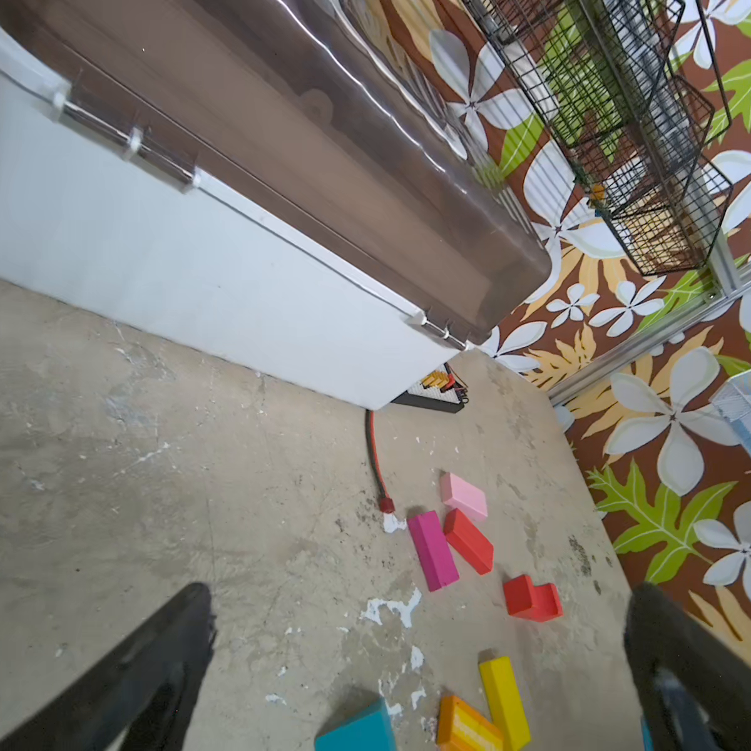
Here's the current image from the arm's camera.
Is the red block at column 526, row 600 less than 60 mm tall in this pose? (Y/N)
Y.

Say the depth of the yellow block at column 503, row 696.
348 mm.

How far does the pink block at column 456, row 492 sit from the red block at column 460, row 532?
42 mm.

